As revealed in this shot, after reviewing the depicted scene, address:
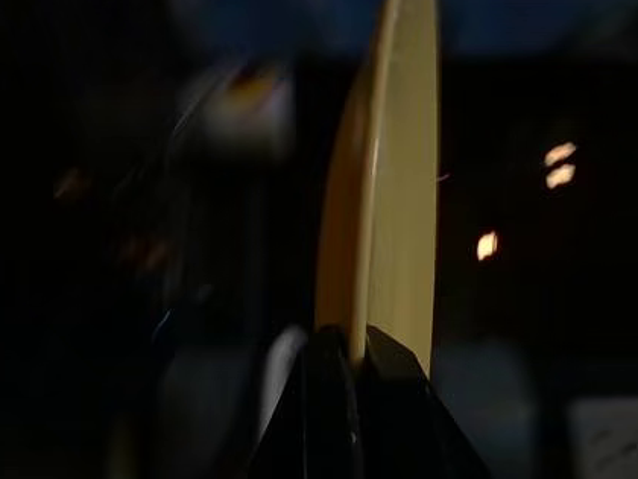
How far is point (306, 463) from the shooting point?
0.071m

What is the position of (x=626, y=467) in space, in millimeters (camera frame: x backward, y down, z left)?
(-482, 177, -239)

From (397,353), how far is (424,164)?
157mm

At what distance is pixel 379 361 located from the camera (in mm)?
87

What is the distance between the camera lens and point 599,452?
18.95 inches

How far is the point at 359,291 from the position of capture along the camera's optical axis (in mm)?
96

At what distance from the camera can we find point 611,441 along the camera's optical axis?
48.6cm

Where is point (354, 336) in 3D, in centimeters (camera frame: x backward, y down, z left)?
(-9.2, 1.5, -0.5)

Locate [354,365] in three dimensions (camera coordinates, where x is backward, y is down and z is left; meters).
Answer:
(-0.089, 0.018, -0.005)

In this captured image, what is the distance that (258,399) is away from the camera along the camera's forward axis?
39.8cm

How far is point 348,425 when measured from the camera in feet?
0.250

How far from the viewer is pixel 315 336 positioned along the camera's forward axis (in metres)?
0.096

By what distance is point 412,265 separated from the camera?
0.771ft
